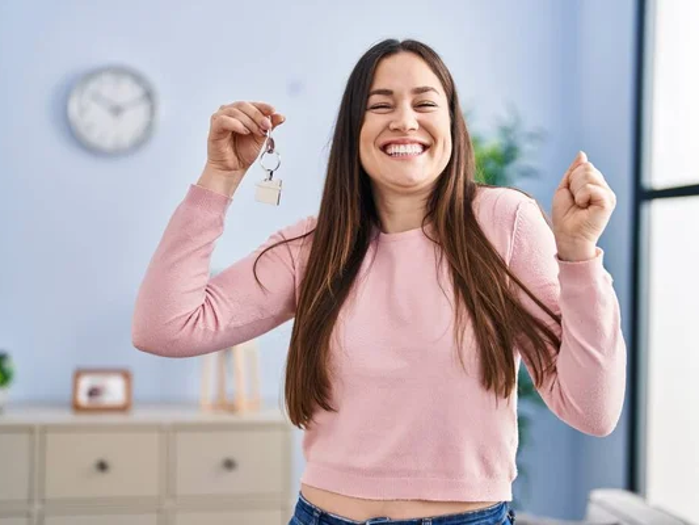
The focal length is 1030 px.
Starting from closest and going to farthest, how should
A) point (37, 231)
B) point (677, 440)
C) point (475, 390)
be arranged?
1. point (475, 390)
2. point (677, 440)
3. point (37, 231)

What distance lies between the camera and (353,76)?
1587 millimetres

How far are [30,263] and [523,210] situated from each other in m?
2.59

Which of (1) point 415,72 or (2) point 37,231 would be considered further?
(2) point 37,231

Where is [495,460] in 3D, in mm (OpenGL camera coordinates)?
(200, -271, -1417)

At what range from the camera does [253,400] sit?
3.55m

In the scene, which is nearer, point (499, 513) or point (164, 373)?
point (499, 513)

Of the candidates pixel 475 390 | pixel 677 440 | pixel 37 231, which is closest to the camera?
pixel 475 390

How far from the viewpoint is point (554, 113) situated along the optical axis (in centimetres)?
392

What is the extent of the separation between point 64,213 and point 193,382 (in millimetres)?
759

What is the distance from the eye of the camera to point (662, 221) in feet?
10.8

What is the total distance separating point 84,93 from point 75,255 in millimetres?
574

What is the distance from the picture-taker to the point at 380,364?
1.43 meters

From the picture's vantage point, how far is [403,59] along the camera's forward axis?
1563 mm

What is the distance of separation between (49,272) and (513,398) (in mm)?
2601

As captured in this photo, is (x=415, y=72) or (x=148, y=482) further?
(x=148, y=482)

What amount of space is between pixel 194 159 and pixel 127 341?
698 mm

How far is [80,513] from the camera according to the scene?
3298mm

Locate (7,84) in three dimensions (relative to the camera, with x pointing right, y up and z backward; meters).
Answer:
(-1.21, 0.63, -3.67)

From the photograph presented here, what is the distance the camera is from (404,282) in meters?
1.50

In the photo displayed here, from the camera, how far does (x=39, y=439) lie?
3296mm

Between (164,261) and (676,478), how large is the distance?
2.14 meters

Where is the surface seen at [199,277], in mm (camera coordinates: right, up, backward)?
(-224, -23, -1547)
